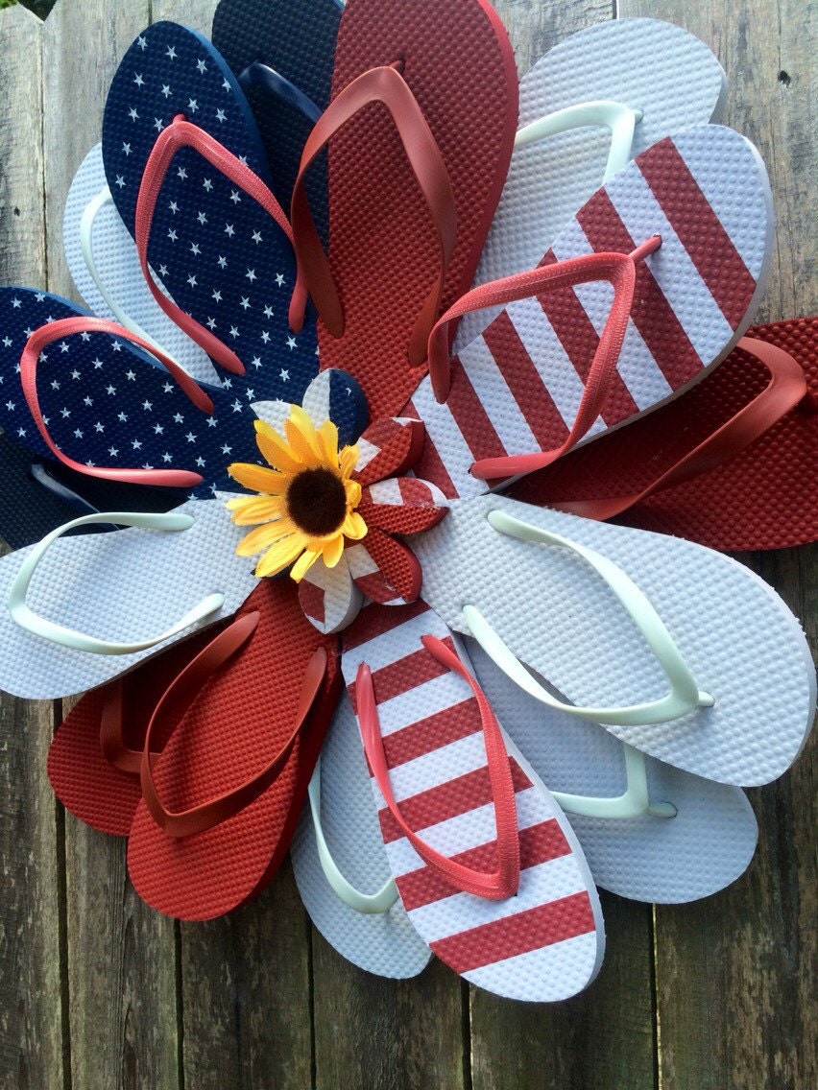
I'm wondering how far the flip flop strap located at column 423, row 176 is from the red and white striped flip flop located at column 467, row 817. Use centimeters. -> 31.0
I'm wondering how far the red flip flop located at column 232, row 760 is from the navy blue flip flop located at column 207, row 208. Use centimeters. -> 29.4
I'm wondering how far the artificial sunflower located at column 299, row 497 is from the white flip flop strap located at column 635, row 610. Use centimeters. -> 18.7
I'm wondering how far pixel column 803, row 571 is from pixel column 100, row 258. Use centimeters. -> 43.1
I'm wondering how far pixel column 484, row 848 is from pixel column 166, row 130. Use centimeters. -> 39.7
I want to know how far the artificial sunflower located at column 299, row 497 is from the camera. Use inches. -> 31.1
